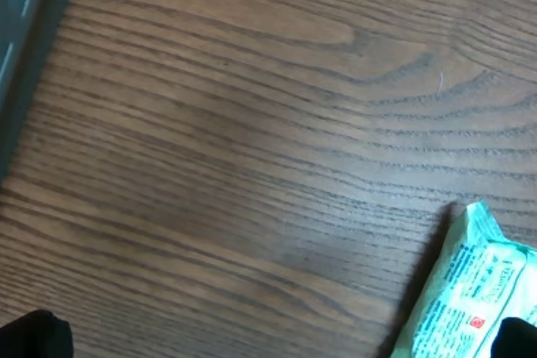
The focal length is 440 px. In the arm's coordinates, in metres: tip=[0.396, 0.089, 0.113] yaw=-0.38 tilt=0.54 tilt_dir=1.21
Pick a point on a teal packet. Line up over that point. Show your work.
Teal packet: pixel (498, 281)
Where the gripper would land: (278, 271)
Error right in the image ~ 0.091 m
Error up in the image ~ 0.000 m
Image right, in the arm's axes = (cos(yaw), sin(yaw)) = (cos(-0.38), sin(-0.38)) = (0.929, -0.371)
Image up, in the arm's axes = (-sin(yaw), cos(yaw)) = (0.371, 0.929)
Move = error right * image right + error up * image up = 0.091 * (0.929, -0.371) + 0.000 * (0.371, 0.929) = (0.085, -0.034) m
Target = tip + move = (0.396, 0.089) + (0.085, -0.034) = (0.481, 0.055) m
Length of the move = sqrt(0.085**2 + (-0.034)**2) = 0.092 m
Lined up before the move (within 0.02 m)? 0.092 >= 0.02, so no
